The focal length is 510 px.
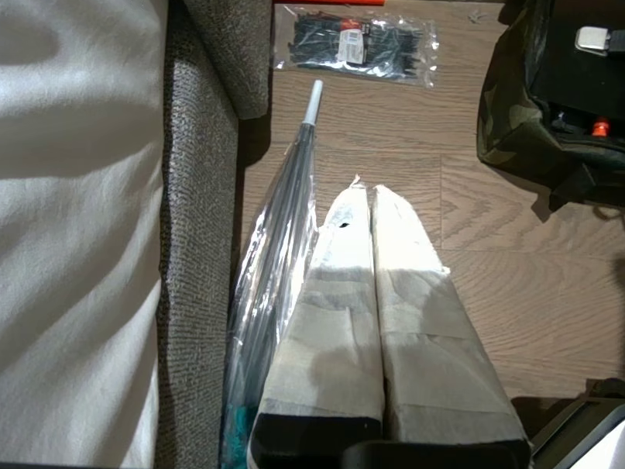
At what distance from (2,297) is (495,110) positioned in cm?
57.3

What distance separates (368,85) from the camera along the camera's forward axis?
0.702m

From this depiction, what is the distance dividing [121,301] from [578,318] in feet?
1.905

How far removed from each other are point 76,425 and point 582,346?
605 mm

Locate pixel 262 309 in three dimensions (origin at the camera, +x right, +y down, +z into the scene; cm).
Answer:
(-6.1, 8.8, 59.7)

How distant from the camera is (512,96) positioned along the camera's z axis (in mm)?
573

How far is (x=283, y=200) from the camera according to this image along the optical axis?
0.653m

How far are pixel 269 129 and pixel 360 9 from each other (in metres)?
0.222

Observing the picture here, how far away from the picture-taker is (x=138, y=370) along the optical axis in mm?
286

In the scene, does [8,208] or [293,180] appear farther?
[293,180]

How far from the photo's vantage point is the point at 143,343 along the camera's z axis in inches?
11.56

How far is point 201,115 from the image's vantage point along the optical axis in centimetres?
39.2

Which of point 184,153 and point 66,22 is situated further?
point 184,153

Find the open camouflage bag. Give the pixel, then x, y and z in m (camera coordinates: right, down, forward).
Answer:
(520,136), at (0.236, -0.111, 0.572)

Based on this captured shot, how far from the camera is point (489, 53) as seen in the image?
70.4 cm

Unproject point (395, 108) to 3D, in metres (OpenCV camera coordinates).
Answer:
(0.113, -0.175, 0.695)

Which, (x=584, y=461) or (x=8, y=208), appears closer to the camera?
(x=8, y=208)

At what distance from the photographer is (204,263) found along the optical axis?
0.414 m
